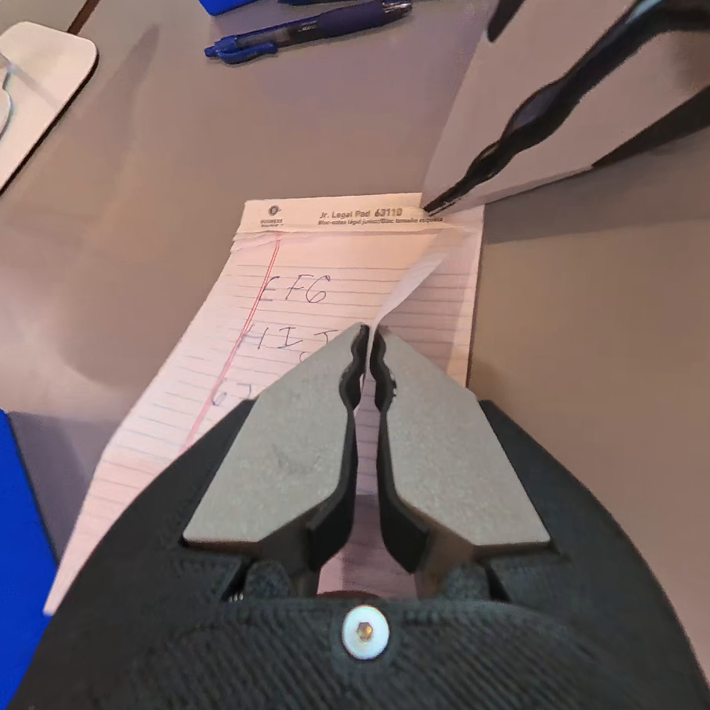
Input: Guess how far the surface at <348, 117> is from the lens.
Output: Roughly 22.0cm
Input: Camera distance of the surface at <346, 39>?
Output: Roughly 23.9cm
Input: How far back from the lens is the surface at <87, 543>?
Output: Roughly 19.2cm
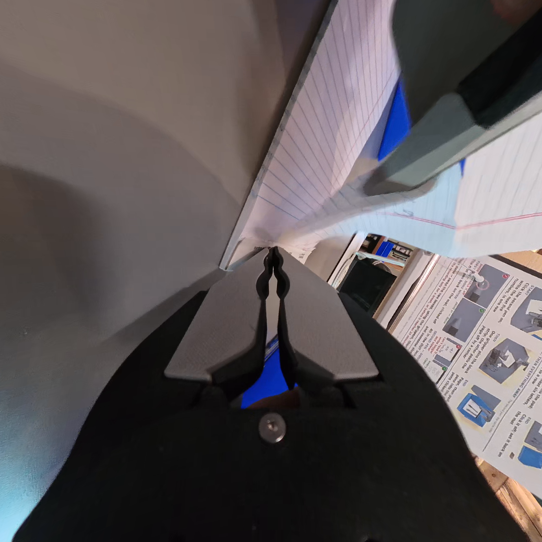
Input: Guess how far the surface at <196, 255> is from the lens.
Output: Roughly 10.4cm
Input: Camera distance of the surface at <297, 486>?
Output: Roughly 4.2cm
Input: How far back from the lens is the surface at <240, 194>?
Output: Roughly 10.8cm
